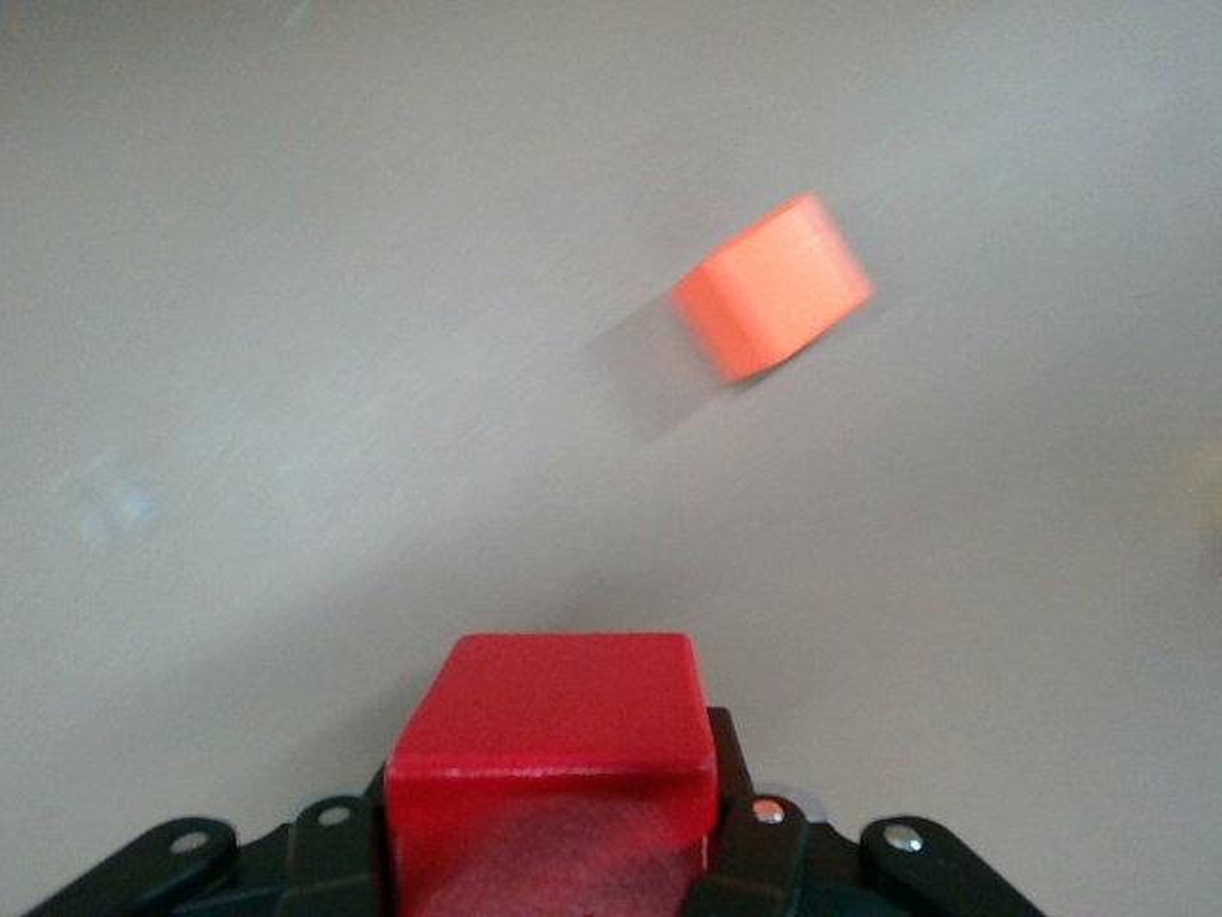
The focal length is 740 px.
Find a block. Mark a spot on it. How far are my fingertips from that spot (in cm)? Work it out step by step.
Where the fingertips would meet: at (570, 746), depth ≈ 16.4 cm
Block: at (787, 277), depth ≈ 29.0 cm
Ahead = object depth - fingertip depth = 29.0 - 16.4 = 12.6 cm
Right of the fingertips ≈ 7.7 cm
Down from the fingertips ≈ -13.6 cm
Total distance = √(ahead² + right² + down²) = √(12.6² + 7.7² + (-13.6)²) = 20.1 cm
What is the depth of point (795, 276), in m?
0.291
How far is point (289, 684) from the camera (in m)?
0.275
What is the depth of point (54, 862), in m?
0.254
